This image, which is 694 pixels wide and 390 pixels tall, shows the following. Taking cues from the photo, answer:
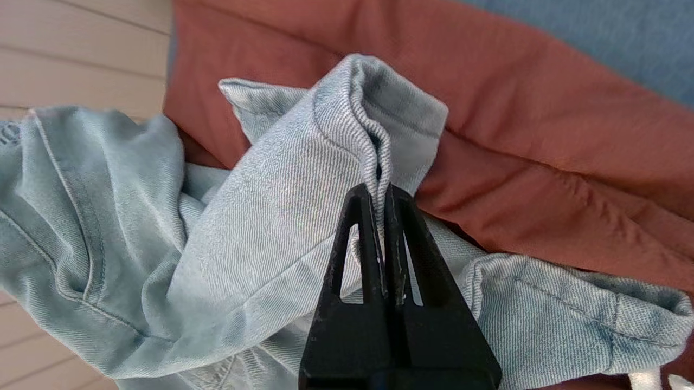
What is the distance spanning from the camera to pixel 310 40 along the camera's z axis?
0.736 feet

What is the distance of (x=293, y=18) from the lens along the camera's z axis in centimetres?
21.9

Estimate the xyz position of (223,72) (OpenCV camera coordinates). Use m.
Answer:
(-0.089, -0.090, 0.249)

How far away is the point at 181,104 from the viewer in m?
0.27

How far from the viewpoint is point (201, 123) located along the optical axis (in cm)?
26.5

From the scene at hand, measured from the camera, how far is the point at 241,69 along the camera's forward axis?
242mm

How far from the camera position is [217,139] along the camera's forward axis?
25.6 cm

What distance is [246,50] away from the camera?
0.786 ft

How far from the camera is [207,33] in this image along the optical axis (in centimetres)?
25.3

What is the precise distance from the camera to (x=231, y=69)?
0.806 feet
